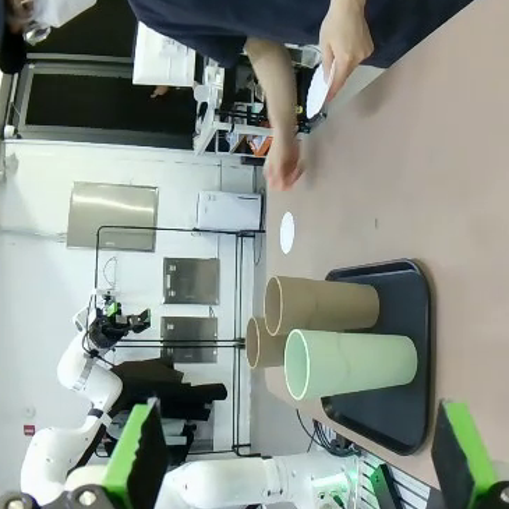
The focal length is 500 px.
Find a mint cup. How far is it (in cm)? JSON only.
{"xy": [327, 363], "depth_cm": 58.1}
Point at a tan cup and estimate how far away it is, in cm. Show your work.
Pixel: (299, 303)
Endpoints: (264, 306), (378, 306)
Size in the image = 378 - 264 = 114 px
Actual size ~ 17.1 cm
Depth = focal length * actual size / size in the image = 500 * 17.1 / 114 = 75.0 cm
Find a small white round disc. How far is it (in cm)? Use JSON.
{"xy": [286, 233], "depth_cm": 116.6}
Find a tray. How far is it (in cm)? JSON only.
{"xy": [391, 417], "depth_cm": 68.6}
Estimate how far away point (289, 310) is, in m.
0.678
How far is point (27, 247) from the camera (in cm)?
423.3
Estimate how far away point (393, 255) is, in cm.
70.6
